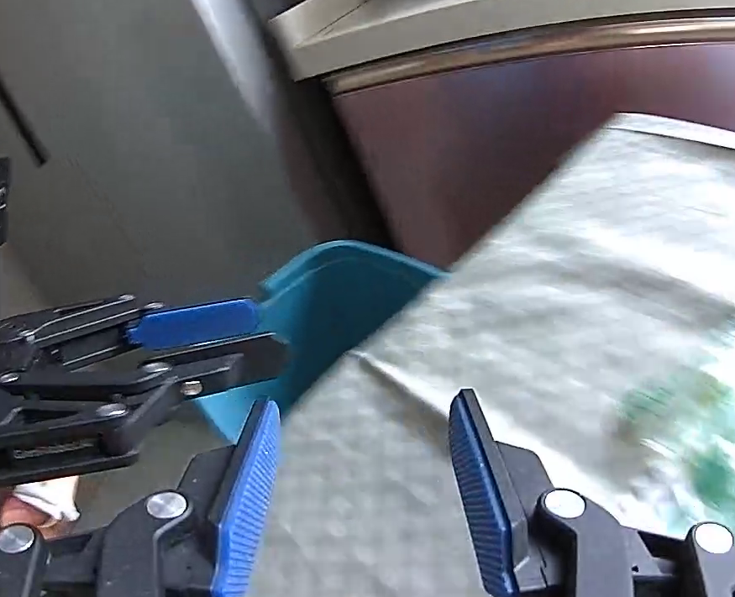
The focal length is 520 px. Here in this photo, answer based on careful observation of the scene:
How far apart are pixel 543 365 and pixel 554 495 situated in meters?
0.145

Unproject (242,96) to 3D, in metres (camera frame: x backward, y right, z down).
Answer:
(-0.555, -0.145, -0.234)

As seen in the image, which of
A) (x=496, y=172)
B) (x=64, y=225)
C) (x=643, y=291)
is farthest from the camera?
(x=64, y=225)

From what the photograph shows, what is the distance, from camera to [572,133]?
1.721ft

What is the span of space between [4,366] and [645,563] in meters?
0.217

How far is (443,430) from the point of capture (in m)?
0.213

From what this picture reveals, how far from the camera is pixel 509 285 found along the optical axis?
0.861ft

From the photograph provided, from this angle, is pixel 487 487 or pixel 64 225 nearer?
pixel 487 487

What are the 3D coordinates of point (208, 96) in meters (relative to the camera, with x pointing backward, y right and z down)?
(-0.567, -0.191, -0.243)

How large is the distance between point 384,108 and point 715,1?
0.406 metres

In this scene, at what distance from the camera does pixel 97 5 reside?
1.671 ft

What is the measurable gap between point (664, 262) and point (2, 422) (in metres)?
0.291

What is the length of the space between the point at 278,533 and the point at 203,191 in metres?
0.572

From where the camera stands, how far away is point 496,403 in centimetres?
21.3

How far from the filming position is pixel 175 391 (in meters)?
0.170

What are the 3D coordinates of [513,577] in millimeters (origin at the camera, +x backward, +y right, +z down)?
(-68, 22, 42)

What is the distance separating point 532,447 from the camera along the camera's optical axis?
190mm

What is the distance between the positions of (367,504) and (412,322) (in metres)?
0.103

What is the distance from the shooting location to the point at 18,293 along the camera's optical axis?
110.4 centimetres

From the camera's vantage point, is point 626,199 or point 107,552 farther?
point 626,199

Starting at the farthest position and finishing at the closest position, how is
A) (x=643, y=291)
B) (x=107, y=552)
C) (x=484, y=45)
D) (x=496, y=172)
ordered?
(x=496, y=172) → (x=484, y=45) → (x=643, y=291) → (x=107, y=552)

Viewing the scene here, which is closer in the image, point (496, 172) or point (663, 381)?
point (663, 381)

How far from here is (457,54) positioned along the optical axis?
512 millimetres
